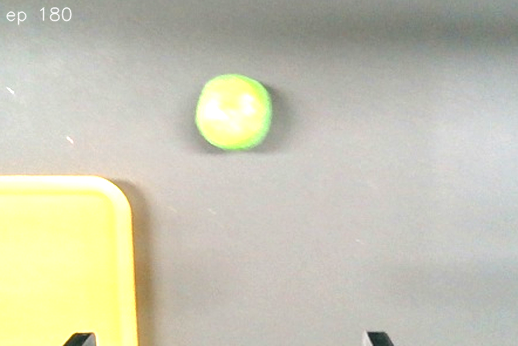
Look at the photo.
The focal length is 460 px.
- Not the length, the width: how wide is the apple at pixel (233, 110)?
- 73 mm
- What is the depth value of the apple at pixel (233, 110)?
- 415 mm
